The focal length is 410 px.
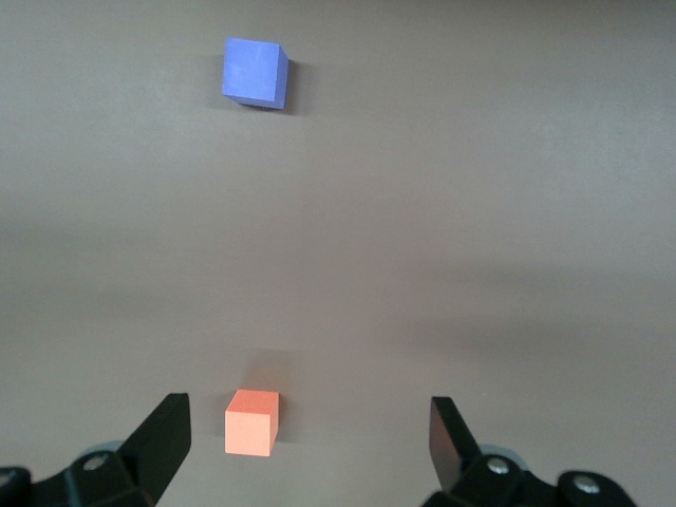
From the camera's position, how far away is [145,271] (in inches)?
21.87

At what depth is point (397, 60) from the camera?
492mm

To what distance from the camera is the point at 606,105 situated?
49.4 centimetres

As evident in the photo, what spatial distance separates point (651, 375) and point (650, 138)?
321 millimetres

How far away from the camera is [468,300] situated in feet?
1.801

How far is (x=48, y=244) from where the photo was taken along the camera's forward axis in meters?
0.551

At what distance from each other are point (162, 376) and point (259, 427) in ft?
0.547

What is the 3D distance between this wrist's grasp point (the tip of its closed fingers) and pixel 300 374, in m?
0.432

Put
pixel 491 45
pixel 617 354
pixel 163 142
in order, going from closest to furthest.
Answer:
pixel 491 45 → pixel 163 142 → pixel 617 354

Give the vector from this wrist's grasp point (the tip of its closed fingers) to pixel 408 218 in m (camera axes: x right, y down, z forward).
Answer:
(0.098, -0.108, 0.365)

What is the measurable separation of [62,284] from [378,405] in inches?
18.66

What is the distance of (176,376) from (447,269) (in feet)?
1.347

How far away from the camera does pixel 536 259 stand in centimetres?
53.5

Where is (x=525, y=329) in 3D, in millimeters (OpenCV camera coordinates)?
(252, 101, 554)

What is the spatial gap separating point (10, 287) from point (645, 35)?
34.66 inches

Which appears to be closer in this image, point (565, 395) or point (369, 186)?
point (369, 186)

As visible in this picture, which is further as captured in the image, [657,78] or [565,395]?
[565,395]

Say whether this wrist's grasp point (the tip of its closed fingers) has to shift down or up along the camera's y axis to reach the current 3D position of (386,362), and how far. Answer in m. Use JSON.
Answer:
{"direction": "down", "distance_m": 0.091}

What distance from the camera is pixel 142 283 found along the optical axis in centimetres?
55.9

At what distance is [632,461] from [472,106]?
1.824ft

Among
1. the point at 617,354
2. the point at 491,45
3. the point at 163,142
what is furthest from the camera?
the point at 617,354

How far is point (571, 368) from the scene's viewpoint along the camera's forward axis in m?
0.563

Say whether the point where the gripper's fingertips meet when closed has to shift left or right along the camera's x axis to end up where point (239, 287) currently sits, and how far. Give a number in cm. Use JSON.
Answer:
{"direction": "left", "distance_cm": 12.7}

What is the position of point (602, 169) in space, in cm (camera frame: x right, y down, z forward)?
(32.9, -10.8, 50.9)

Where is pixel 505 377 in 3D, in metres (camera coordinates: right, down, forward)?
(0.231, 0.172, 0.569)

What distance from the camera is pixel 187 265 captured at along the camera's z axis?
55.2 centimetres

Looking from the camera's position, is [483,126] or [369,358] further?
[369,358]
